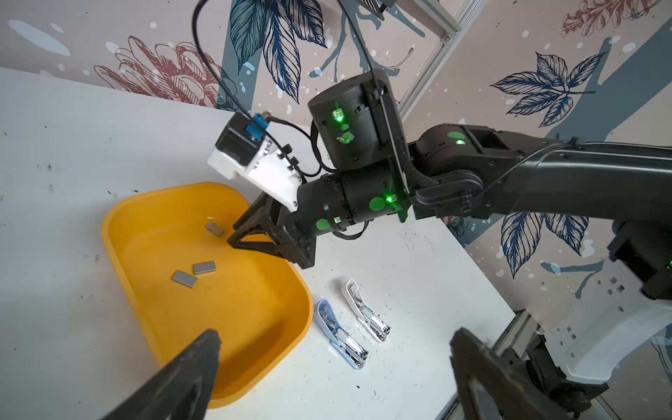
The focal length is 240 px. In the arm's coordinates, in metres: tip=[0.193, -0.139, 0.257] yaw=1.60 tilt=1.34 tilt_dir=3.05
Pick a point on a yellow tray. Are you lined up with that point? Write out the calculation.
Yellow tray: at (253, 301)
Spot straight below the gripper: below the picture
Gap right in the picture ≈ 0.000 m
Gap up in the picture ≈ 0.132 m
Picture right, in the arm's axes = (cos(yaw), sin(yaw)) = (cos(1.60), sin(1.60)) = (-0.029, 1.000)
Picture up, in the arm's axes = (-sin(yaw), cos(yaw)) = (-1.000, -0.029)
Move = gap right × picture right + gap up × picture up = 0.000 × (-0.029, 1.000) + 0.132 × (-1.000, -0.029) = (-0.132, -0.004) m
New position = tip + move = (0.193, -0.139) + (-0.132, -0.004) = (0.061, -0.143) m
Length of the move = √((-0.132)² + (-0.004)²) = 0.132 m
Lined up (within 0.02 m)? 0.132 ≥ 0.02, so no
